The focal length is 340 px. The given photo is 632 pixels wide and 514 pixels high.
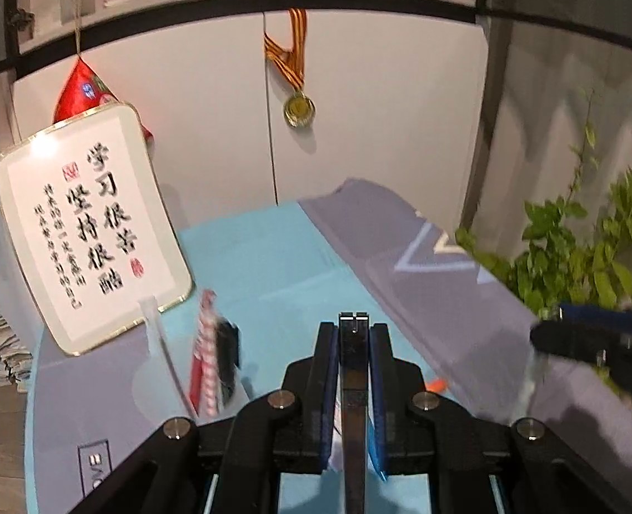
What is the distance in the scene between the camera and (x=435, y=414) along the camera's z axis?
0.237 feet

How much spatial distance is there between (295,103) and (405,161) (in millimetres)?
319

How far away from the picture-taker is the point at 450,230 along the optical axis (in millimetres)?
980

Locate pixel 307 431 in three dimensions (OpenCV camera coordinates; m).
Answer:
(-0.003, 0.042, 0.075)

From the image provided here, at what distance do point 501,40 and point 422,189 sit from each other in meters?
0.463

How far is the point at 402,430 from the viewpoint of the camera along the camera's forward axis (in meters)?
0.072

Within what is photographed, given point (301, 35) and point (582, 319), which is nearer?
point (582, 319)

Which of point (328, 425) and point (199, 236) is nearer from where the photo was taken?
point (328, 425)

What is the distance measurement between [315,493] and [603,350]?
220mm

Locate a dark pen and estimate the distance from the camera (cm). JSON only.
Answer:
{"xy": [355, 441], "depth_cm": 12.6}

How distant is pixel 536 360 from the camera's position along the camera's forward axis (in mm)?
137

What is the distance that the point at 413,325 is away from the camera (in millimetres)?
342

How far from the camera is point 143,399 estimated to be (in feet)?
0.616

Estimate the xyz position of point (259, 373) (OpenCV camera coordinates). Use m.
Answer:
(-0.056, 0.110, 0.308)

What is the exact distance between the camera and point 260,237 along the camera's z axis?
0.479 metres

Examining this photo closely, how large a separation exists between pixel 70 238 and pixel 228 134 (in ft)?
1.297

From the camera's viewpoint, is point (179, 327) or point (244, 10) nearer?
point (179, 327)

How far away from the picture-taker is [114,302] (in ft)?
1.103
